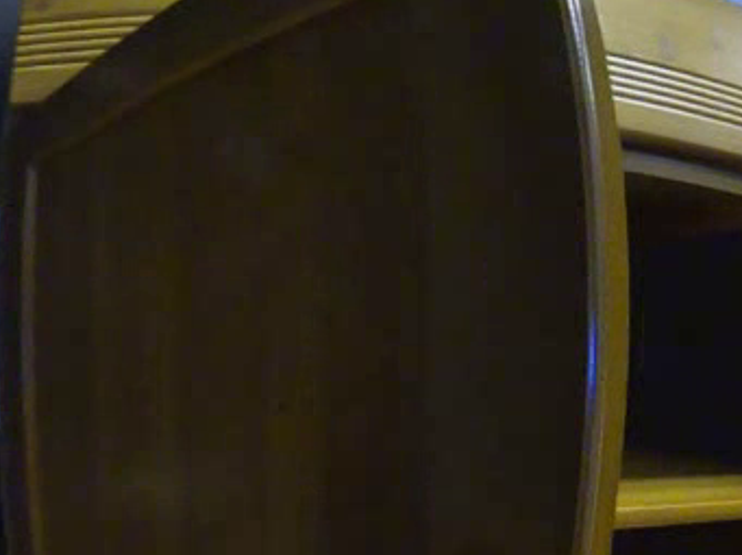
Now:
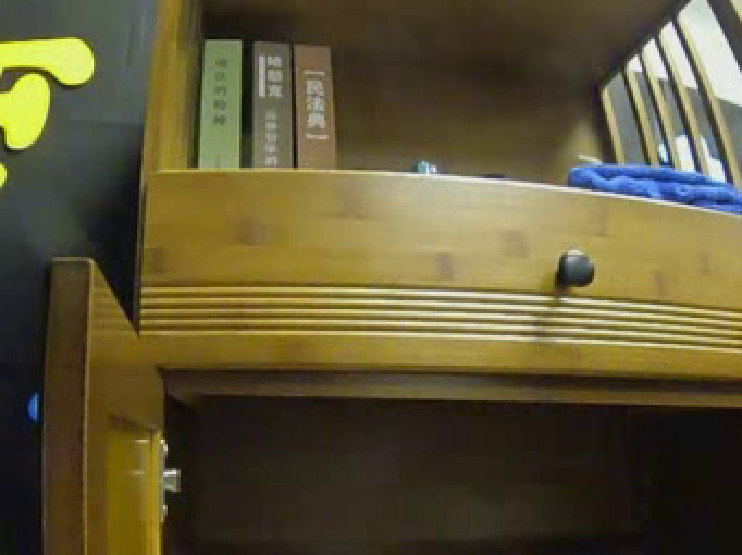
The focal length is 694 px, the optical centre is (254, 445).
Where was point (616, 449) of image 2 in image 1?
hidden
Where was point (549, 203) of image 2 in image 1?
out of view
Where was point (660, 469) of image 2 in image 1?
[658, 312]
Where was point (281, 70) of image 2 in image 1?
out of view
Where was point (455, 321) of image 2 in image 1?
hidden
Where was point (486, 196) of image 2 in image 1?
out of view
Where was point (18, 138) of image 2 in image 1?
out of view
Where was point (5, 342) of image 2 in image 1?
out of view
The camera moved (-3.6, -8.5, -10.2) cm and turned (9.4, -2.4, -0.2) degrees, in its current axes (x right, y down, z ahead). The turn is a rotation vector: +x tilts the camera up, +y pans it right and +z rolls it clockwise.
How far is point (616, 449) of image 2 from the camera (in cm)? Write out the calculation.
Match in image 1: hidden, so can't triangulate
Estimated depth ≈ 77.7 cm
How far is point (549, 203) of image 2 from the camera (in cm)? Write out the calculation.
Match in image 1: out of view, so can't triangulate
Estimated depth ≈ 44.0 cm
